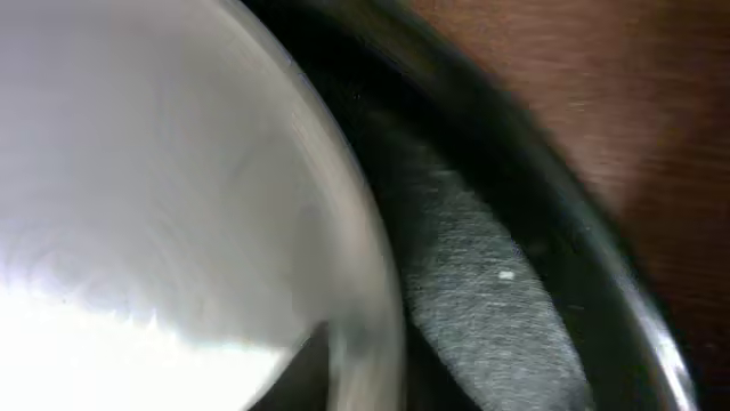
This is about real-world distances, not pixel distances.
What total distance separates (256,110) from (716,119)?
0.10 metres

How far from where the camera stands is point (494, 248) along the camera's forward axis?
0.09 metres

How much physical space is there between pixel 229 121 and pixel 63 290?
75 mm

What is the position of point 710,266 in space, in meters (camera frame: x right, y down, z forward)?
(0.080, 0.014, 0.085)

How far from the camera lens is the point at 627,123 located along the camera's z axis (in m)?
0.08

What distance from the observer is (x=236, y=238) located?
0.318 feet

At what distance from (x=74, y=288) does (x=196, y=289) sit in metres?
0.04

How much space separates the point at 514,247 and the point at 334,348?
50 millimetres

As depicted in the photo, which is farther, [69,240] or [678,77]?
[69,240]

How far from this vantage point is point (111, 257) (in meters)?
0.10

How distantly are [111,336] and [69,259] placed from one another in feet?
0.09

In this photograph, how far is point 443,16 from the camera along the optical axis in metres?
0.08

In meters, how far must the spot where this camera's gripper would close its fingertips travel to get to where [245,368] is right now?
0.04

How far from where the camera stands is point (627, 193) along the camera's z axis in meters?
0.08

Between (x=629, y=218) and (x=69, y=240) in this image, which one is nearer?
(x=629, y=218)

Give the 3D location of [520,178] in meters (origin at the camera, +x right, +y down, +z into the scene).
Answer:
(0.034, -0.006, 0.079)

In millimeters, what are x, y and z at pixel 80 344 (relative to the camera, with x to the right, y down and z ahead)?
(-87, 43, 113)

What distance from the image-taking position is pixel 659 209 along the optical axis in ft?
0.27

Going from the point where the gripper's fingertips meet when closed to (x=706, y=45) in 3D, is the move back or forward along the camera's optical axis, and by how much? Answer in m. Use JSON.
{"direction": "back", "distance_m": 0.019}

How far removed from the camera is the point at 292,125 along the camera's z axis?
89mm

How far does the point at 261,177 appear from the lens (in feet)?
0.31

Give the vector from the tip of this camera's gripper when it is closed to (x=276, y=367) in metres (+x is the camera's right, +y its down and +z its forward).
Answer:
(-0.023, 0.010, 0.007)

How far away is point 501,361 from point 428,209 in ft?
0.15

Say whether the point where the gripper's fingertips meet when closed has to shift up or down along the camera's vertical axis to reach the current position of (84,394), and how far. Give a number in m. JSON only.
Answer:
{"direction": "down", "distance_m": 0.026}
